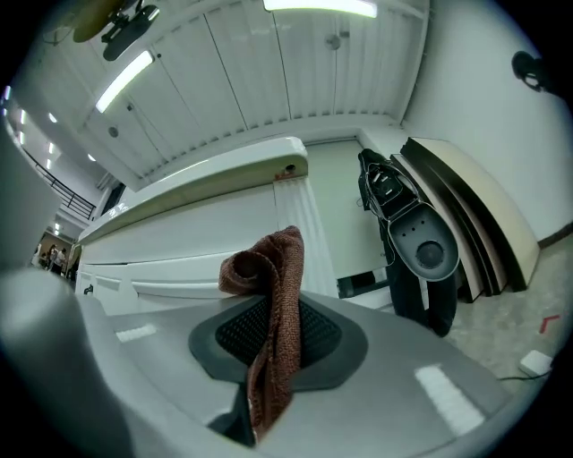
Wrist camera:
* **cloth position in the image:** <274, 294>
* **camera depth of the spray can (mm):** Not found.
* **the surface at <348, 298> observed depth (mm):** 1040
